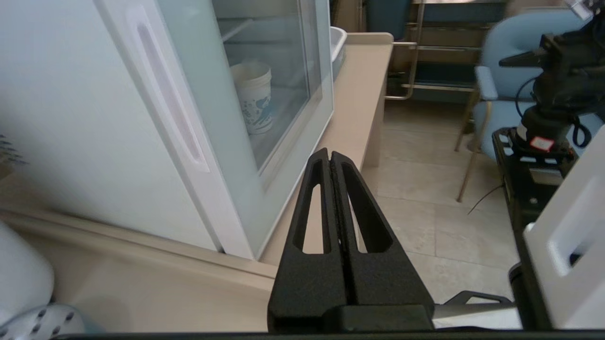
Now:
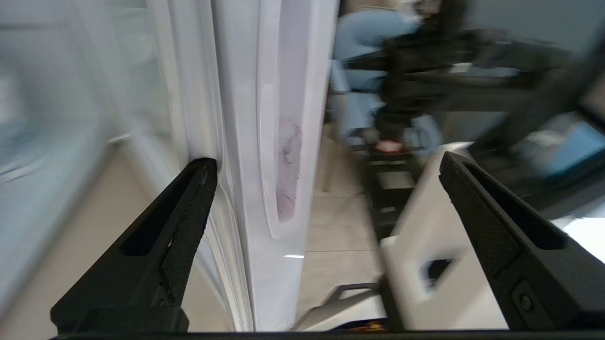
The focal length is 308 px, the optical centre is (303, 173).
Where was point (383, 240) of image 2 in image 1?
[526, 226]
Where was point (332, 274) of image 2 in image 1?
[458, 282]
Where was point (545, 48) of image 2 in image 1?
out of view
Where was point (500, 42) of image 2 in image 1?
out of view
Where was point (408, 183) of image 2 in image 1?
[563, 183]
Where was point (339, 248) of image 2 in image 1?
[467, 259]
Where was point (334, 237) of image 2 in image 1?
[463, 247]
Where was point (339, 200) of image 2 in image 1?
[473, 212]
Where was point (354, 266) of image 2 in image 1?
[482, 280]
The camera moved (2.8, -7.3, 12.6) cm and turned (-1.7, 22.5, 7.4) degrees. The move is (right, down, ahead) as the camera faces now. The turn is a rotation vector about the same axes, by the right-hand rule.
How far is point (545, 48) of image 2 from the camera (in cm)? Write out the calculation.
In image 1: out of view, so can't triangulate
Estimated depth: about 49.9 cm
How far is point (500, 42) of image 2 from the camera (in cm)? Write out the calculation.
In image 1: out of view, so can't triangulate
Estimated depth: about 48.7 cm
